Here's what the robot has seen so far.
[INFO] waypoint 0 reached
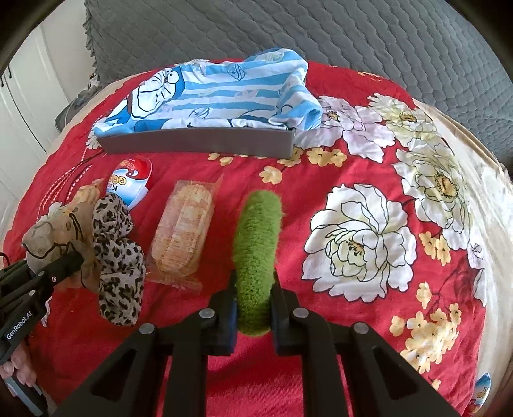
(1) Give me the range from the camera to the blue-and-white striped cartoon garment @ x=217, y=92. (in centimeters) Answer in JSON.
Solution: {"value_cm": 28.2}
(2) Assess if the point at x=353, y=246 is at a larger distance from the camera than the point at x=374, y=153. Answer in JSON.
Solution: {"value": false}
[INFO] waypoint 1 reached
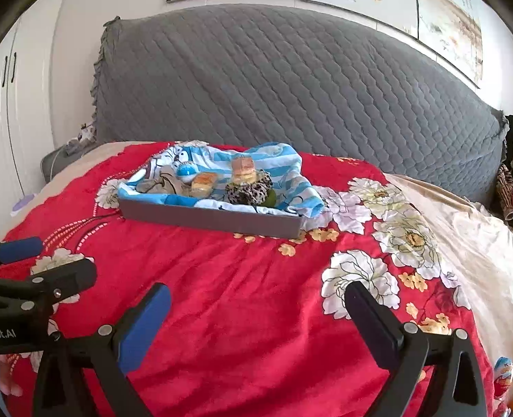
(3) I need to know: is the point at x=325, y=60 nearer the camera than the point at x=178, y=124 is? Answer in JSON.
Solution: {"value": true}
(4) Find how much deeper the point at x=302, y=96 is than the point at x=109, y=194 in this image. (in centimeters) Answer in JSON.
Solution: {"value_cm": 25.0}
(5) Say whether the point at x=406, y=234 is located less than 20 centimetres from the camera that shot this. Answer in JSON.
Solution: {"value": false}
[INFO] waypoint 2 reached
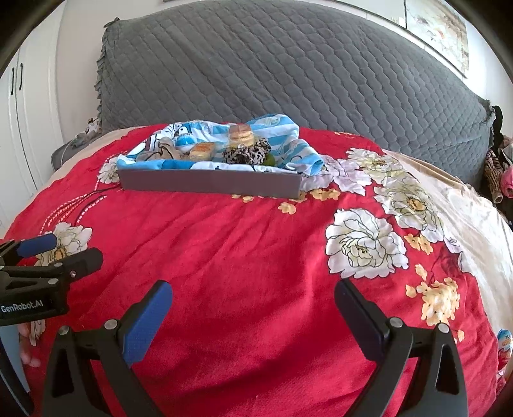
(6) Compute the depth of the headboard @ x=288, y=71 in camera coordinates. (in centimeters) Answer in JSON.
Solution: {"value_cm": 50.3}
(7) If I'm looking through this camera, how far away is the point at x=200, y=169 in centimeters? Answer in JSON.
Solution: {"value_cm": 25.4}
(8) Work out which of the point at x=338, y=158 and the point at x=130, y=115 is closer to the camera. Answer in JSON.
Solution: {"value": "point at x=338, y=158"}
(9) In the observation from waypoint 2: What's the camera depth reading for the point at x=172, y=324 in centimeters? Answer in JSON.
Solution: {"value_cm": 13.2}
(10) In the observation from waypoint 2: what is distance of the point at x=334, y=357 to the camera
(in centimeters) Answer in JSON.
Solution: {"value_cm": 10.4}
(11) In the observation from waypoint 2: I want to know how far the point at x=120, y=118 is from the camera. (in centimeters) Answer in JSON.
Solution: {"value_cm": 59.4}
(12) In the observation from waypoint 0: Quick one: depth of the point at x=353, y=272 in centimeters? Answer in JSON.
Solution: {"value_cm": 13.3}
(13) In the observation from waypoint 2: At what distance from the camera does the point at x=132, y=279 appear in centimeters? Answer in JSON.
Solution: {"value_cm": 15.9}
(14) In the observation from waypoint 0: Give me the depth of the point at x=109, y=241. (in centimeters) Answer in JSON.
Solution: {"value_cm": 10.7}
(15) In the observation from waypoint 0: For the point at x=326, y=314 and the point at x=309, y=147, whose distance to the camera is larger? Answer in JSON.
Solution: {"value": "point at x=309, y=147"}
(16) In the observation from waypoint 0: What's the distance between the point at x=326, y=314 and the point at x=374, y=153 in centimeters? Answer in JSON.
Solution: {"value_cm": 18.0}
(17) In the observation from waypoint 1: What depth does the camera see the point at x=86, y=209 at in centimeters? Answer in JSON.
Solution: {"value_cm": 30.5}
